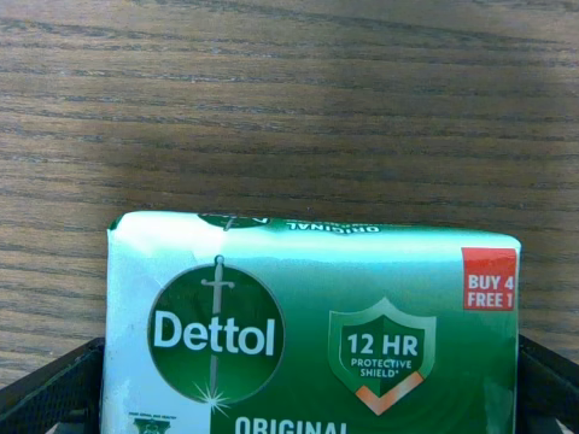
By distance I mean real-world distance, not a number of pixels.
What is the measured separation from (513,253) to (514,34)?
0.064 meters

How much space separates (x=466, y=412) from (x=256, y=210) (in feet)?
0.220

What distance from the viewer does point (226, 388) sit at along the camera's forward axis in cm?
7.7

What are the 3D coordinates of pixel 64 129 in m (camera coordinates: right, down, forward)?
(-0.062, -0.024, 0.109)

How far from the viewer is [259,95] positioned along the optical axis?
0.106m

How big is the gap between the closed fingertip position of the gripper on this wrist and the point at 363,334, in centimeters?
2.5

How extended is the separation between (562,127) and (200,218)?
9.7cm

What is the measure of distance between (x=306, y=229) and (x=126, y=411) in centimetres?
5.1

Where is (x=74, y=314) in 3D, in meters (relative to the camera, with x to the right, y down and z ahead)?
(-0.059, 0.027, 0.109)

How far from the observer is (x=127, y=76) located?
10.8 centimetres

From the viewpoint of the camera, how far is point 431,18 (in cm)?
10.4

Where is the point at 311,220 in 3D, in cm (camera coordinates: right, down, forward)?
(0.6, 0.1, 10.6)

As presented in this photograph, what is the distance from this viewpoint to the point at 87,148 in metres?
0.109

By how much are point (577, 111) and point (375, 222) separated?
0.201 ft

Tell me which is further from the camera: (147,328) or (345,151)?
(345,151)

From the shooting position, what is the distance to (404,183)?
0.104 meters

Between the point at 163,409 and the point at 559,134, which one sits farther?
the point at 559,134

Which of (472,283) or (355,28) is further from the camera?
(355,28)

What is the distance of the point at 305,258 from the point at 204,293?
2.1 cm

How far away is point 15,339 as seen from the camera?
4.31 inches

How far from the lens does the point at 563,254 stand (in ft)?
0.333

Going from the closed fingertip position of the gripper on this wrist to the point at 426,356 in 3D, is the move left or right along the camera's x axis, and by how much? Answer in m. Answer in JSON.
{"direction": "right", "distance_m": 0.026}

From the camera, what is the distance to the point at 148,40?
108 millimetres

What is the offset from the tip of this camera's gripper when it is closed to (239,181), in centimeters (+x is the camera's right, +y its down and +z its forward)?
(-1.5, -4.4, 1.1)
